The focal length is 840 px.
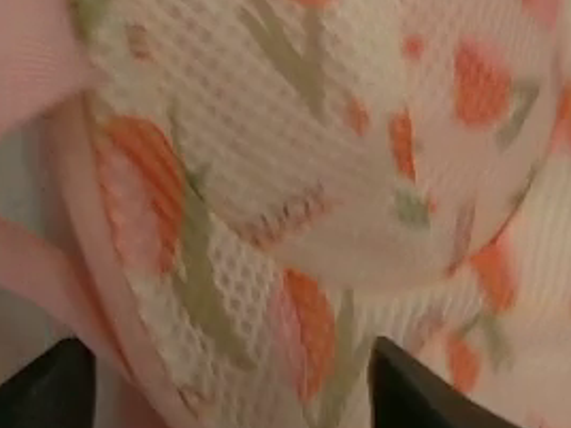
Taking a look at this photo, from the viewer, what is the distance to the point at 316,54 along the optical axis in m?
0.152

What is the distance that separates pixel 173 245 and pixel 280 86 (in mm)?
34

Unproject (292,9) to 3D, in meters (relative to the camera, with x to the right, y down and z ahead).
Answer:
(0.001, -0.036, 0.149)

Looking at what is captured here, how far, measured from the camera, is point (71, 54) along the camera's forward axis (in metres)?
0.137

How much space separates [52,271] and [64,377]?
0.124ft

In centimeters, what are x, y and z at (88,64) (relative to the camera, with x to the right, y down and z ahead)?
(-3.3, -2.5, 13.8)

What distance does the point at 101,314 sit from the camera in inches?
6.00

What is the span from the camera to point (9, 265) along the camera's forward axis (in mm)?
157

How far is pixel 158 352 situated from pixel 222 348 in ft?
0.040

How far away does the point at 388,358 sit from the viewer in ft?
0.433

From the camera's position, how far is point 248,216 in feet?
0.510

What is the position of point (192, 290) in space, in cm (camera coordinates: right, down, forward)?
(-1.7, 1.4, 15.0)

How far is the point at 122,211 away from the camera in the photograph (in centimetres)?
14.3

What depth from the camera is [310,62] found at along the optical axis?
0.152 meters

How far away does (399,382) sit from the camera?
11.9 centimetres
